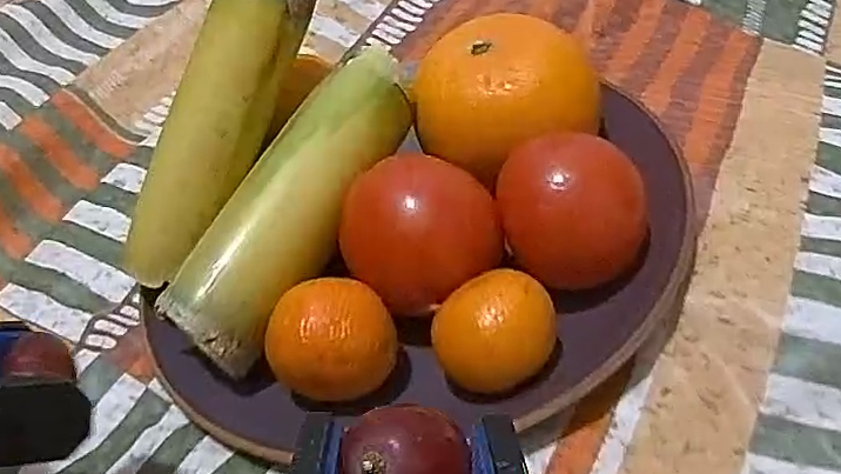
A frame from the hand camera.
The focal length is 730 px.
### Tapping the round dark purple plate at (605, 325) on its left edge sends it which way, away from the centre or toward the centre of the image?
away from the centre

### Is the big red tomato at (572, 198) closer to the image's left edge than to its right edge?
no

